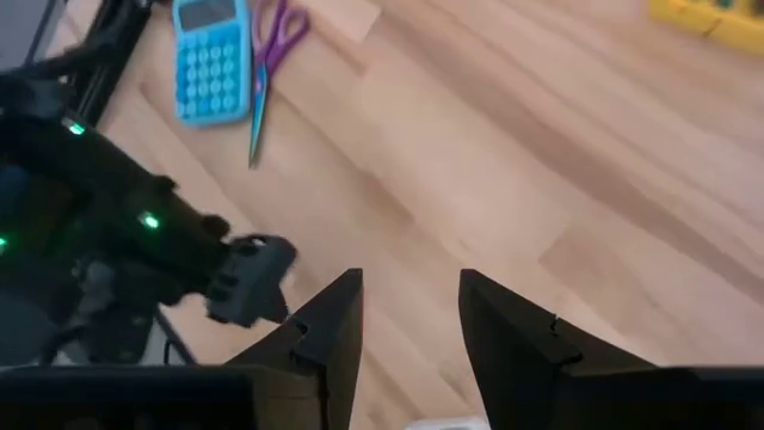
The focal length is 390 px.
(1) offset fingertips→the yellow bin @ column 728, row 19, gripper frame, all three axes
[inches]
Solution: right by 8.0 inches, up by 3.4 inches and forward by 6.6 inches
